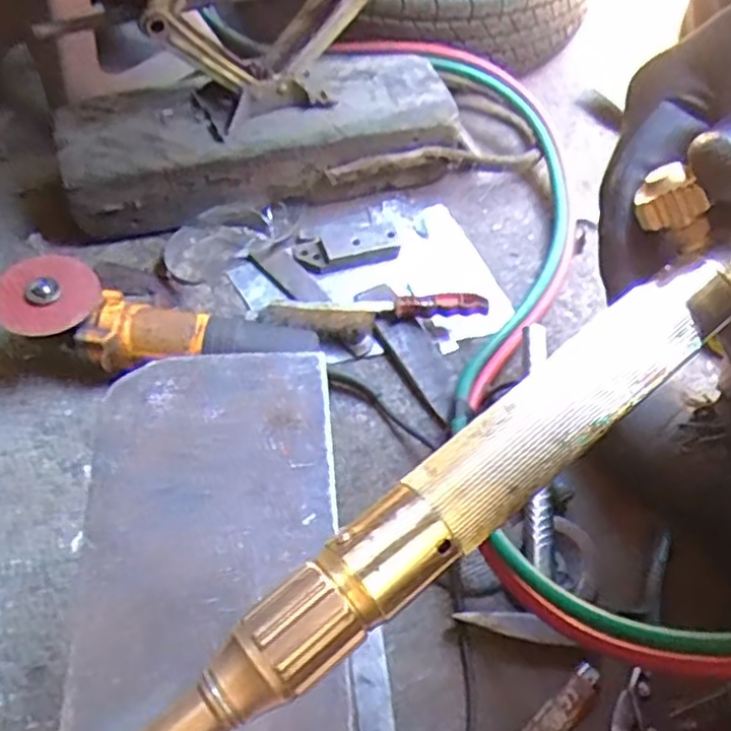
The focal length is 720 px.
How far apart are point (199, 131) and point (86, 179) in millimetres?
128

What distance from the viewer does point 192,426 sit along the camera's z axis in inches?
15.17

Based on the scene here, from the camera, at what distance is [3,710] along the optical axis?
53.2 centimetres

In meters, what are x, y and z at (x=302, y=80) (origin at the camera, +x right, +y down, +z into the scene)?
(-0.069, -0.310, 0.784)

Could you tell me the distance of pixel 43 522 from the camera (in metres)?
0.612

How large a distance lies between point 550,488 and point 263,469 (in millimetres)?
330

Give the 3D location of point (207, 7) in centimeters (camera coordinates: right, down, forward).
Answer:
(-16.3, -37.0, 74.6)

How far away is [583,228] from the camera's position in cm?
84.0

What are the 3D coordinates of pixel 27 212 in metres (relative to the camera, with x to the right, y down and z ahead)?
(-0.393, -0.178, 0.839)

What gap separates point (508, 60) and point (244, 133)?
15.90 inches

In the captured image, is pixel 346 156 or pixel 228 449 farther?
pixel 346 156

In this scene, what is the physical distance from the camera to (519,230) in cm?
85.1

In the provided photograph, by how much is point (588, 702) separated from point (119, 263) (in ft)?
2.004

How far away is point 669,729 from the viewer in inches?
20.87

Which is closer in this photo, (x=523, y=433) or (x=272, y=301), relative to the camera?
(x=523, y=433)

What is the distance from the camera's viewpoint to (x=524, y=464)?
19.8 cm

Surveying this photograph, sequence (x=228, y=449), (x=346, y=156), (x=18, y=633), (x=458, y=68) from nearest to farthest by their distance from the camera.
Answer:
1. (x=228, y=449)
2. (x=18, y=633)
3. (x=346, y=156)
4. (x=458, y=68)

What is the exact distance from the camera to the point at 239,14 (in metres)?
0.813

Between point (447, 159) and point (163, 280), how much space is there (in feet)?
1.150

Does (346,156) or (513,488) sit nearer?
(513,488)

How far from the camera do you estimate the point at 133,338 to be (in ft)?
2.108

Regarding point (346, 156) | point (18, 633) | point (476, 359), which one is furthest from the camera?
point (346, 156)

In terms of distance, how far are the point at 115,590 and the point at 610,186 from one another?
27.5 centimetres
